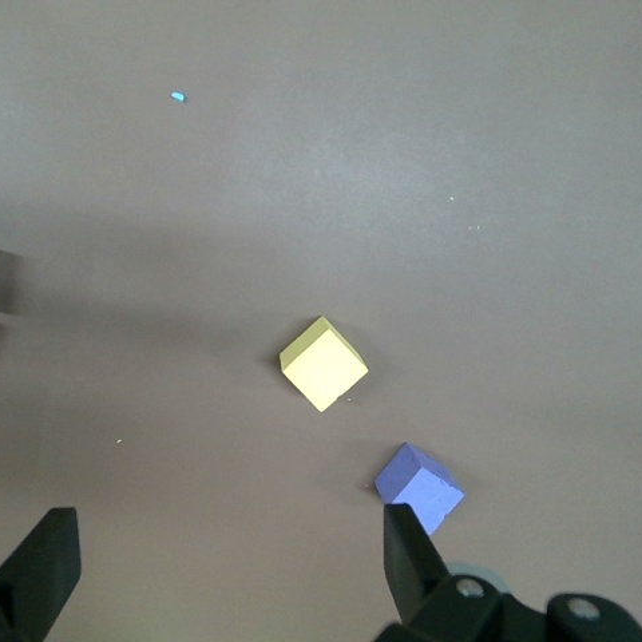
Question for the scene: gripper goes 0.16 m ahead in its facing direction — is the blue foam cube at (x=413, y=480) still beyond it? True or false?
true
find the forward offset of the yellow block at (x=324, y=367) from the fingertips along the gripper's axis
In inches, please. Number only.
13.2
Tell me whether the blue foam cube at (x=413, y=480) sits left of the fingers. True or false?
false
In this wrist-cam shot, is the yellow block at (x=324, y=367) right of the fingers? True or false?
true
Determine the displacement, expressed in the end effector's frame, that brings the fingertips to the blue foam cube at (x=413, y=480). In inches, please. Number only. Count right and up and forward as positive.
[6.5, -5.6, 13.7]
